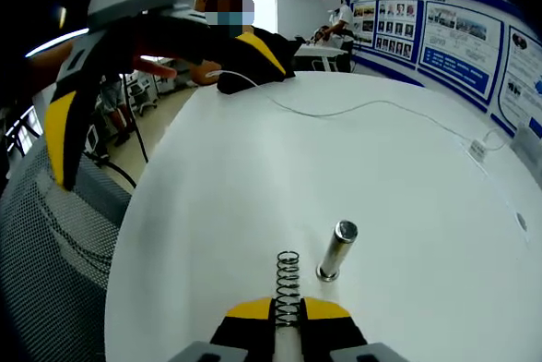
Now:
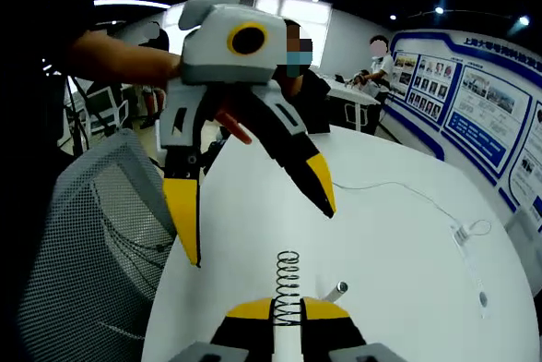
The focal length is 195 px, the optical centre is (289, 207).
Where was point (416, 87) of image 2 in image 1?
[381, 31]
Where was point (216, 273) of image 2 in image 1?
[162, 256]
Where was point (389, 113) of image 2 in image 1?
[359, 62]
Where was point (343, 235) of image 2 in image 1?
[331, 165]
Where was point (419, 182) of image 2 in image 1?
[409, 104]
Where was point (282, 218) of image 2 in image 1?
[243, 163]
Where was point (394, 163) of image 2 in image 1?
[375, 90]
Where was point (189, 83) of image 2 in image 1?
moved
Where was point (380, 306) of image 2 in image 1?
[411, 250]
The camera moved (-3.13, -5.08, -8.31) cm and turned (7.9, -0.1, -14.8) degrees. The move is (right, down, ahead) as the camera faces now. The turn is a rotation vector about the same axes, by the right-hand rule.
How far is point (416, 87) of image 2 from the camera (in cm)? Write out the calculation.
Same point in image 1: (381, 31)
Lens distortion: too large to triangulate
Depth ≈ 241.7 cm
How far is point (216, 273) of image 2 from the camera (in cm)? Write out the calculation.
Same point in image 1: (162, 256)
Lens distortion: too large to triangulate
Depth ≈ 22.1 cm
